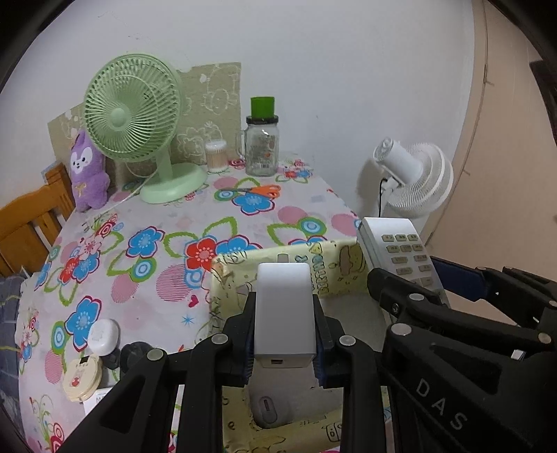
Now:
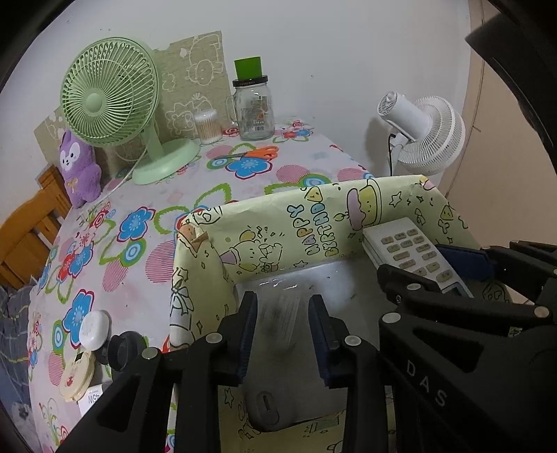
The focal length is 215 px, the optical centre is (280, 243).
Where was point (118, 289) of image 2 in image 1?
[128, 302]
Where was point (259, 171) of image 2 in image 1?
[262, 209]
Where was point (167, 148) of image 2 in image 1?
[176, 171]
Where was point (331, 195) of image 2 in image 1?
[328, 249]
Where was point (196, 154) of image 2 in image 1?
[204, 181]
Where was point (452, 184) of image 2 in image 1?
[436, 228]
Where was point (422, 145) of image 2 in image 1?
[411, 190]
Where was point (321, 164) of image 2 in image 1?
[318, 208]
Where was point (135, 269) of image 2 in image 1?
[146, 286]
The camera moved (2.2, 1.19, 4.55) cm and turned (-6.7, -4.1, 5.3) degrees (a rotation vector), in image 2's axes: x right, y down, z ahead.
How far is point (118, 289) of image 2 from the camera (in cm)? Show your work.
In image 1: (128, 302)
Lens distortion: too large to triangulate
Depth ≈ 21.3 cm
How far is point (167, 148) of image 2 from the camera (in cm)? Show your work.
In image 1: (176, 171)
Lens distortion: too large to triangulate
Depth ≈ 41.1 cm
